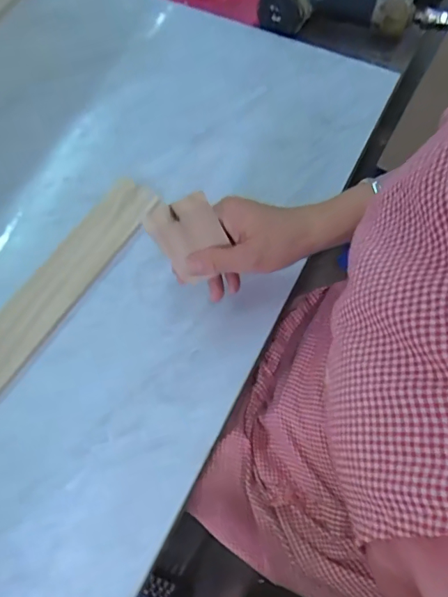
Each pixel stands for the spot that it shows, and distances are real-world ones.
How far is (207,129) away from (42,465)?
0.424 metres

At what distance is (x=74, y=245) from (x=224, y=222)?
7.56 inches

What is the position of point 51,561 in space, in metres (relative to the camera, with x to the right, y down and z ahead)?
(-0.148, 0.226, 0.377)

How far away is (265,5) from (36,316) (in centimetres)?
48.7

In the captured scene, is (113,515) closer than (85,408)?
Yes

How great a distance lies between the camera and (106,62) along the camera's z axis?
0.630 meters

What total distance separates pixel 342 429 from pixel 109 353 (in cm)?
28.7

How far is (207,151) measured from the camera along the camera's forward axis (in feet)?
1.835

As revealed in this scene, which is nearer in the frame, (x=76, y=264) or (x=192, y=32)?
(x=76, y=264)

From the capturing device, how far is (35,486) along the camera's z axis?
15.92 inches

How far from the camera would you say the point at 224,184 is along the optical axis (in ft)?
1.766

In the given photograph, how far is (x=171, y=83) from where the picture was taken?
59.4 centimetres

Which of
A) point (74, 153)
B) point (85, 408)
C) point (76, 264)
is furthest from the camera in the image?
point (74, 153)

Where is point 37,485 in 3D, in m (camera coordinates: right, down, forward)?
(-0.170, 0.171, 0.404)

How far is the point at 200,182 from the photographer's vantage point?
1.762ft

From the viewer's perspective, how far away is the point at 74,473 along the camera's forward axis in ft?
1.333

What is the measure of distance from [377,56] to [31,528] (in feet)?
2.255

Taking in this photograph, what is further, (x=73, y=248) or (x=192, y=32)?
(x=192, y=32)

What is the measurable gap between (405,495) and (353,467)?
0.114 feet

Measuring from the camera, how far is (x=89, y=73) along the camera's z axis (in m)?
0.622

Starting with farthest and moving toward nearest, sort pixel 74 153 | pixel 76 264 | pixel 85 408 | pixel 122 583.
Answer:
pixel 74 153 → pixel 76 264 → pixel 85 408 → pixel 122 583

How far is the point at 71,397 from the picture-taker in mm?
433

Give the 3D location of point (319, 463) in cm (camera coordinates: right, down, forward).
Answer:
(8.4, 14.6, 39.2)
